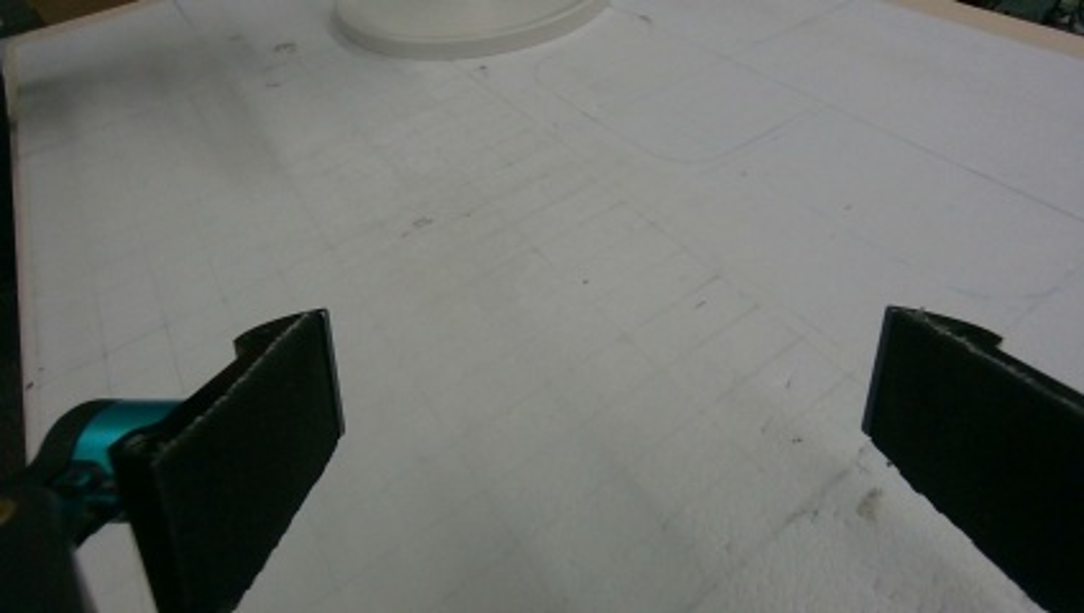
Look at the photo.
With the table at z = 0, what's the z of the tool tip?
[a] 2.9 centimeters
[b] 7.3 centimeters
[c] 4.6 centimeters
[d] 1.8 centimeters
[b]
